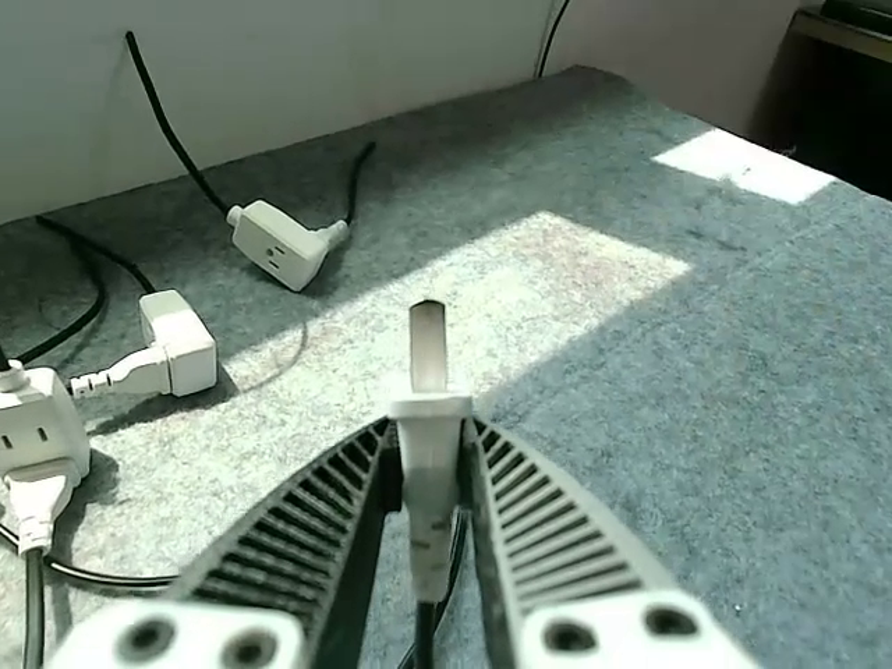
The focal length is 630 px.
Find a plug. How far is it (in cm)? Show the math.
Location: (289, 251)
Endpoints: (248, 206), (324, 260)
Size in the image = √((324 - 248)² + (260 - 206)²) = 93 px
True size ≈ 5.1 cm
Distance from the camera = focal length × true size / size in the image = 630 × 5.1 / 93 = 34.5 cm
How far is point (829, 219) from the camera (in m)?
0.475
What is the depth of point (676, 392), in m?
0.327
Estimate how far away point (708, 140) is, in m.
0.564
